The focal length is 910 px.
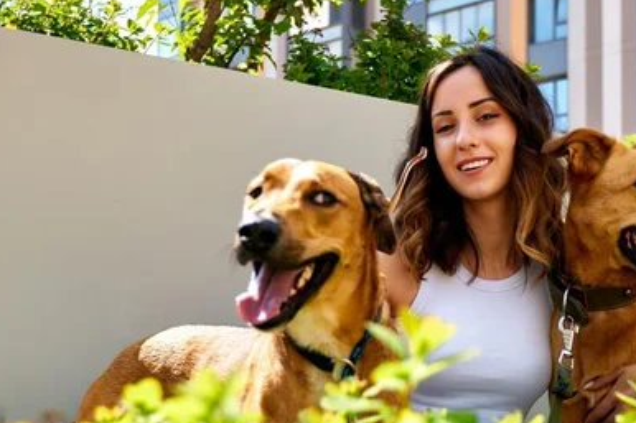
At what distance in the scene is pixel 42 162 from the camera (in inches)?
126

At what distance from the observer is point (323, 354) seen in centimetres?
259

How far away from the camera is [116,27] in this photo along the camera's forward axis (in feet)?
16.3

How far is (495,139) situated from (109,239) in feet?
4.67

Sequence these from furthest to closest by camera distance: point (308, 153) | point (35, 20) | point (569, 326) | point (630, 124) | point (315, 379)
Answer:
1. point (630, 124)
2. point (35, 20)
3. point (308, 153)
4. point (569, 326)
5. point (315, 379)

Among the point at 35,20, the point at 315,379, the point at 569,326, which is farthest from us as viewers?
the point at 35,20

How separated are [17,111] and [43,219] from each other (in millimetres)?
378

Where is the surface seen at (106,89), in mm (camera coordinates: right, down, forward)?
(-758, -435, 3362)

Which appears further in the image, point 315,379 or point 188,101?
point 188,101

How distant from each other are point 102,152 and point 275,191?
854mm

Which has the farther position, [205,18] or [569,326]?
[205,18]

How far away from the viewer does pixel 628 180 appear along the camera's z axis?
3263 mm

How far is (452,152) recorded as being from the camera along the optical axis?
332 cm

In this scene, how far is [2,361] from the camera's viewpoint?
303 cm

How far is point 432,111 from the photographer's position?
11.4 feet

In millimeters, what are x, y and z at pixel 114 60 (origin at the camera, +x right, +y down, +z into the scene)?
(-735, -547, 3399)

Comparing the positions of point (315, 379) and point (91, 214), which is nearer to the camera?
point (315, 379)

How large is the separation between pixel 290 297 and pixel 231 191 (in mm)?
1105

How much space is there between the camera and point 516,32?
73.4 ft

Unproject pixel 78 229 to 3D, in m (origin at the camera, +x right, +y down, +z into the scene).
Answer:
(-0.83, 0.07, 3.23)

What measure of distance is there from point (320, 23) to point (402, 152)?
1.81 meters

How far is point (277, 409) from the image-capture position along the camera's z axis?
257 centimetres

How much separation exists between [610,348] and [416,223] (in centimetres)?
87
